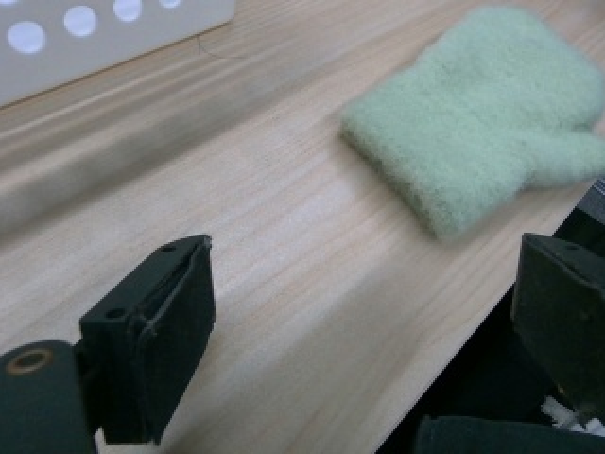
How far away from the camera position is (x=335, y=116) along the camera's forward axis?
15.5 cm

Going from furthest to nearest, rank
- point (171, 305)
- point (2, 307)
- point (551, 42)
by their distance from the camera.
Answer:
point (551, 42)
point (2, 307)
point (171, 305)

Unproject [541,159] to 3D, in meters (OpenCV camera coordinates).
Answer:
(0.093, -0.026, 0.152)

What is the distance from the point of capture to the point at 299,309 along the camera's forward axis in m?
0.12

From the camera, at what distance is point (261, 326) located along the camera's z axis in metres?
0.12

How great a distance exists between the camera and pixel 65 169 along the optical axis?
127mm

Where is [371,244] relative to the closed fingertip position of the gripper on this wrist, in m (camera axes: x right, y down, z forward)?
(0.004, -0.002, 0.020)

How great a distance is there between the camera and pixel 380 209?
139 millimetres

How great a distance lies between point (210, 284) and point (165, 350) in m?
0.02

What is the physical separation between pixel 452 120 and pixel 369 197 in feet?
0.17

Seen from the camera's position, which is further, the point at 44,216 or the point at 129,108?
the point at 129,108

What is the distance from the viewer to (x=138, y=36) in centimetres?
14.3

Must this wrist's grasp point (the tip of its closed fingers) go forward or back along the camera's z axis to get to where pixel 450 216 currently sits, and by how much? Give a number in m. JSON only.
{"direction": "forward", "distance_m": 0.023}

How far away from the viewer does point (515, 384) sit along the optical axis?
0.606 feet

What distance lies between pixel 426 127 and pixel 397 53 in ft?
0.14

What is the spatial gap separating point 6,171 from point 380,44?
0.481 feet

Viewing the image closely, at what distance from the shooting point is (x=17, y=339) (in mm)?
105

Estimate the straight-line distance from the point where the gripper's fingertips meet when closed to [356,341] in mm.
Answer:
26

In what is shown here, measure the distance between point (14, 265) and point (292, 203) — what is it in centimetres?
7.7

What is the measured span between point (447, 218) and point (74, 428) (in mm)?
117

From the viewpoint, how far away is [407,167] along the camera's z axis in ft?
0.48

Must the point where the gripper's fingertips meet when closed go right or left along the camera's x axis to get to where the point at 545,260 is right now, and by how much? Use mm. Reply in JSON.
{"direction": "right", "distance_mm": 33}

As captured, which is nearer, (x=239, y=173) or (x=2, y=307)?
(x=2, y=307)

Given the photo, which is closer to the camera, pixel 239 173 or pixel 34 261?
pixel 34 261

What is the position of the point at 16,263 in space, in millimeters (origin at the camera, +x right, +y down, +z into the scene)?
(-75, 10, 113)

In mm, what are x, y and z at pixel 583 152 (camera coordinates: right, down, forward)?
(116, -31, 160)

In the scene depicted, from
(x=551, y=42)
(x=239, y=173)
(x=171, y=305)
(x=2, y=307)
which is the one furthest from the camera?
(x=551, y=42)
